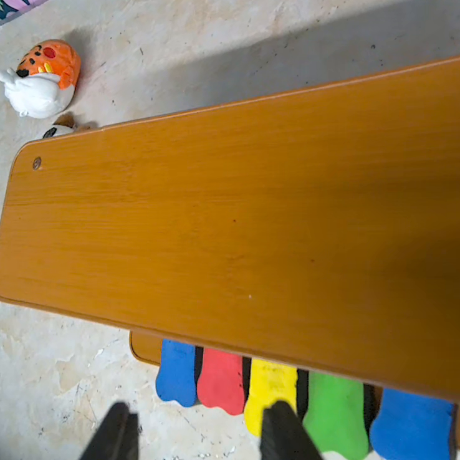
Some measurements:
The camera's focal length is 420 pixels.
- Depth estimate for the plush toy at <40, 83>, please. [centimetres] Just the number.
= 48.0
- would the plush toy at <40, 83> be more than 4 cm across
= Yes
